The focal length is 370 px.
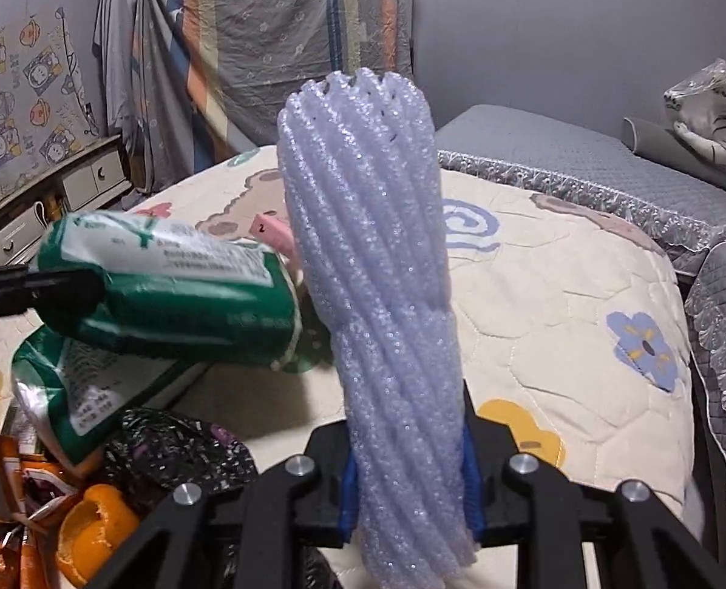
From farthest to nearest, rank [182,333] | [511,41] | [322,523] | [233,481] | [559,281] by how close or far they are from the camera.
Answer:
[511,41] → [559,281] → [182,333] → [233,481] → [322,523]

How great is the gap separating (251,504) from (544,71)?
1974mm

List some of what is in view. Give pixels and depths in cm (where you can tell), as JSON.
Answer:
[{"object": "white foam net sleeve", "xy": [385, 278]}, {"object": "crumpled black bag", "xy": [178, 455], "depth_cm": 14.2}]

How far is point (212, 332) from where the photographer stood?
7.06 inches

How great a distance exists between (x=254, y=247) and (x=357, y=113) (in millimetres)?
132

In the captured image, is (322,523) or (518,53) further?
(518,53)

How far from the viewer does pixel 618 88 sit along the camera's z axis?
4.197 feet

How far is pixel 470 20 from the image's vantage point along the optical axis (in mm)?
1414

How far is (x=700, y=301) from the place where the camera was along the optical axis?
700mm

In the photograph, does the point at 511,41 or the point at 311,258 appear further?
the point at 511,41

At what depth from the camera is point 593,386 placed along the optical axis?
205mm

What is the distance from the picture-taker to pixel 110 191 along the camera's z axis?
2.099 meters

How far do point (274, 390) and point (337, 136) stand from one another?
0.187m

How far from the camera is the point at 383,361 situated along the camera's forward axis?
3.17 inches

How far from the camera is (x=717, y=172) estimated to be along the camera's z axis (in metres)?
1.009

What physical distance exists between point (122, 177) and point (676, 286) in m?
2.931

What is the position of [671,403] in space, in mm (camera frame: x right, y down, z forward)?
(222, 80, 194)

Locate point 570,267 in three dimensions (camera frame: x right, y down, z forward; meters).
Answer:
(0.192, -0.027, 0.310)
